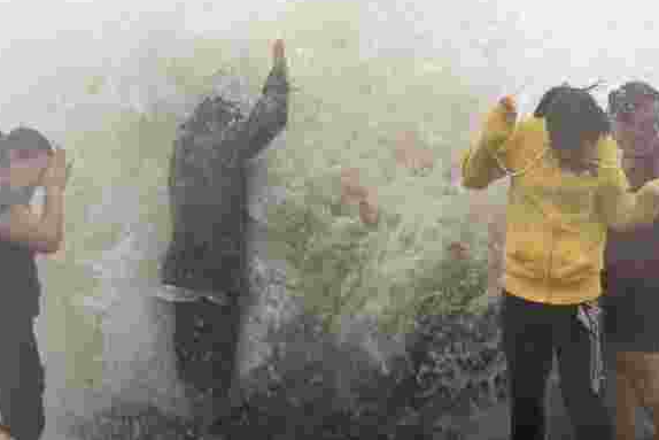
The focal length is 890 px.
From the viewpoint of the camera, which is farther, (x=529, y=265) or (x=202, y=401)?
(x=202, y=401)

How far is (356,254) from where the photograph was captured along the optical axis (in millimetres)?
4884

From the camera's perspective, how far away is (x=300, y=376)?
4.84 metres

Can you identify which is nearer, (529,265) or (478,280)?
(529,265)

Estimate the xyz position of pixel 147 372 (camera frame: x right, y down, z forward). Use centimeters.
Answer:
(-103, 86, 497)

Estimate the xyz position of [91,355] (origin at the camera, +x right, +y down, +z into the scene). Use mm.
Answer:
(-1369, 779, 5026)

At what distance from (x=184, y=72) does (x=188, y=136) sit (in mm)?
765

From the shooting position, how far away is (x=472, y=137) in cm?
537

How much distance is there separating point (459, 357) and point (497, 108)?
164 cm

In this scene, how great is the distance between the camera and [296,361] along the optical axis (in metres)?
4.84

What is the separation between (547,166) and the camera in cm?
369

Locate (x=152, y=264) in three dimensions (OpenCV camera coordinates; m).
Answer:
(-1.02, 0.26, 5.06)

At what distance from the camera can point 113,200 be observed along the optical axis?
16.8ft

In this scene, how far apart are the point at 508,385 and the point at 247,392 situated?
4.64ft

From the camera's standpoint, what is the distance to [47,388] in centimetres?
505

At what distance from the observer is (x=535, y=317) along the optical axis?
3.74 metres

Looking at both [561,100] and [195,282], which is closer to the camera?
[561,100]

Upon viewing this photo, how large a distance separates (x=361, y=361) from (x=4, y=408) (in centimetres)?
191

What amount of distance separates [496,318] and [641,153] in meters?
1.18

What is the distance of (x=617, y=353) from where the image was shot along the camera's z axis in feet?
14.1

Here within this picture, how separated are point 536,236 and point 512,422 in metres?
0.86
